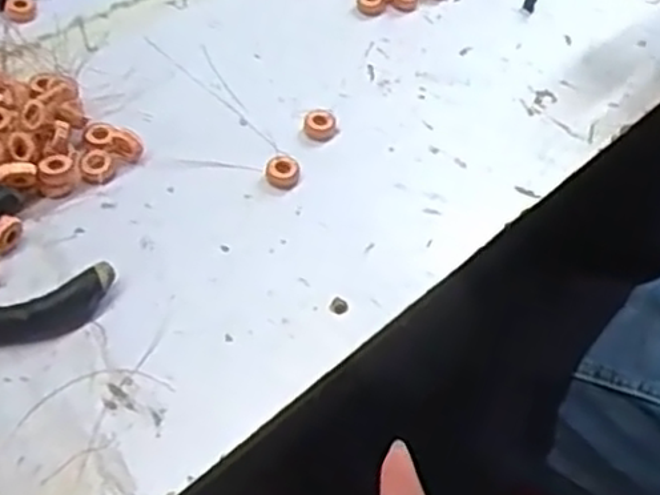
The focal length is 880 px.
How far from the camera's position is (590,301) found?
2.298 ft

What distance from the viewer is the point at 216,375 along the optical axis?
0.407 meters

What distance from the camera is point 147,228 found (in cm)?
46.8

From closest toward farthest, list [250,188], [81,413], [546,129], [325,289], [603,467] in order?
1. [81,413]
2. [325,289]
3. [250,188]
4. [546,129]
5. [603,467]

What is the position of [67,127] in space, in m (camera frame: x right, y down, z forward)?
(-0.143, -0.066, 0.482)

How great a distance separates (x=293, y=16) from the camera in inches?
23.57

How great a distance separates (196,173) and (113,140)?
4.8 cm

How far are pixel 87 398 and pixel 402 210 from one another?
19.6 cm

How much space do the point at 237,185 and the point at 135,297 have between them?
94mm

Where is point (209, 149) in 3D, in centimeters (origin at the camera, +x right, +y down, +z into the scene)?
(-6.9, -5.6, 50.6)

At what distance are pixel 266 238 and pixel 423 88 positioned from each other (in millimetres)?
165

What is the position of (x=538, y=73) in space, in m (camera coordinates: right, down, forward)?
(0.139, -0.116, 0.578)

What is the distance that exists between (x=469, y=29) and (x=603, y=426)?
1.006 feet

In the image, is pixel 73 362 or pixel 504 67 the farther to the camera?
pixel 504 67

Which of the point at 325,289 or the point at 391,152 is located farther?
the point at 391,152

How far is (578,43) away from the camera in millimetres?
605

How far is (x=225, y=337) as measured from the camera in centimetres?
42.3

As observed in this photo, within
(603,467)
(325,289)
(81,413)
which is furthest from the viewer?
(603,467)

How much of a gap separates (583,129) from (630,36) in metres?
0.117

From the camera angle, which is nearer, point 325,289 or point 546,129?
point 325,289

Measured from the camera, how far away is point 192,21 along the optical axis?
57.8 cm

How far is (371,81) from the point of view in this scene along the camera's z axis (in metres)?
0.560

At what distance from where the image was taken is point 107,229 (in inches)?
18.26
